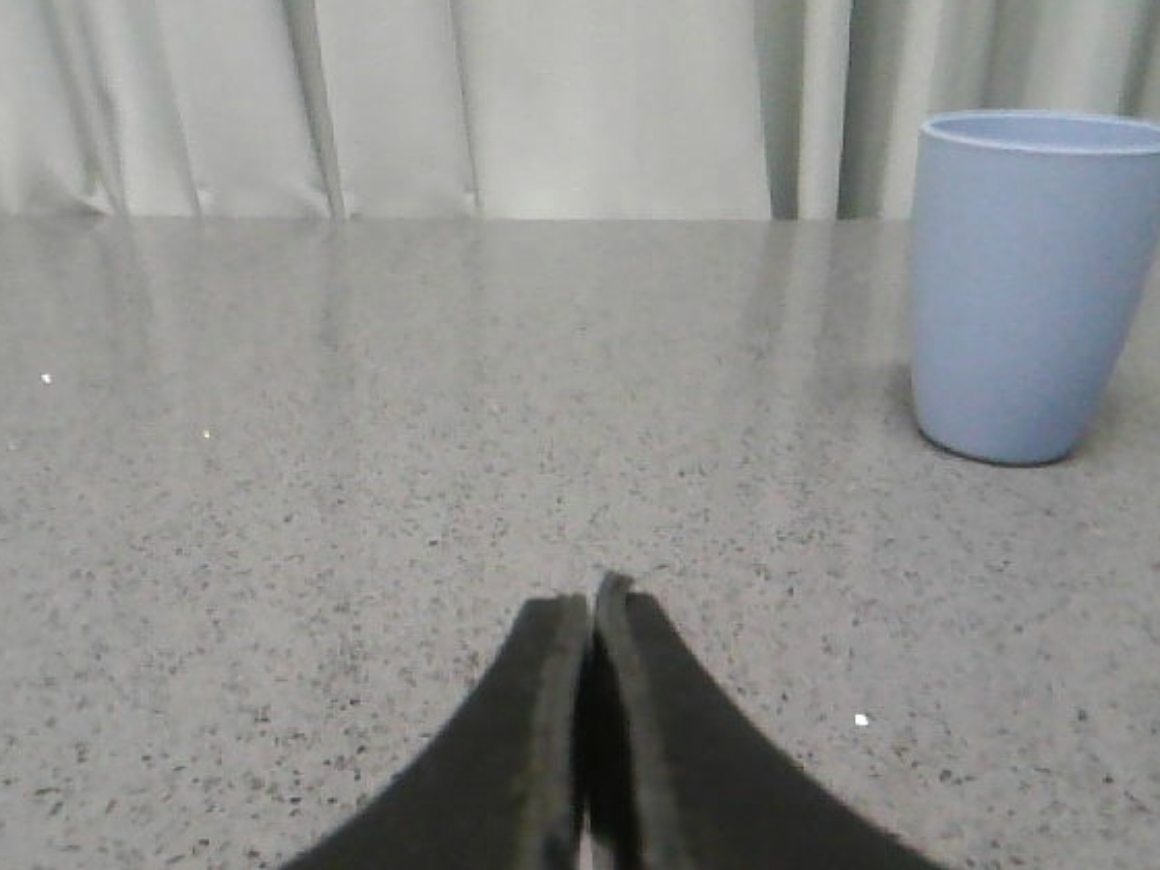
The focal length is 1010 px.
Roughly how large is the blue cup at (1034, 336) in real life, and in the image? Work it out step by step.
True span ≈ 12.2 cm
Endpoints: (1022, 463), (1057, 112)
Span in pixels = √((1057 - 1022)² + (463 - 112)²) = 353 px
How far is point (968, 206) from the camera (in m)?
0.313
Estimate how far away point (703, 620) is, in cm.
26.6
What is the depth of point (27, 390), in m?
0.409
